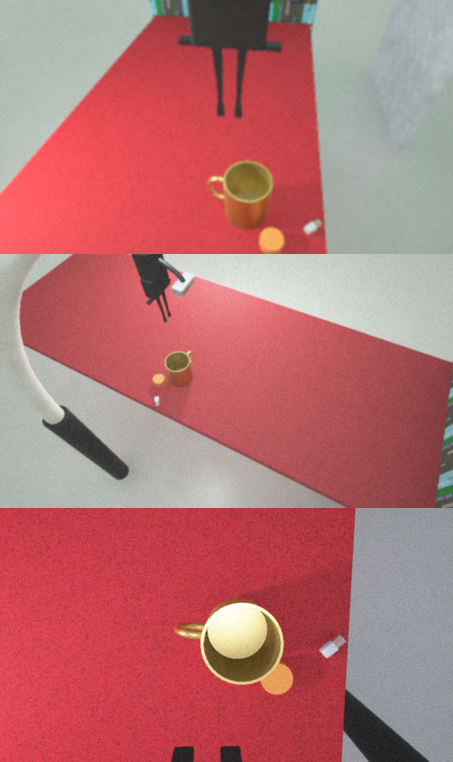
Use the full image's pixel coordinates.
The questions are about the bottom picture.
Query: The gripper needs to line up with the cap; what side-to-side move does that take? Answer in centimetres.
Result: Right 9.0 centimetres.
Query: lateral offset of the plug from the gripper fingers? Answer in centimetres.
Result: Right 16.5 centimetres.
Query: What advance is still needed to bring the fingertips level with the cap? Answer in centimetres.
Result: ~25.1 centimetres.
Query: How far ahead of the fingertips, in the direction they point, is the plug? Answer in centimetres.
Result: ~25.8 centimetres.
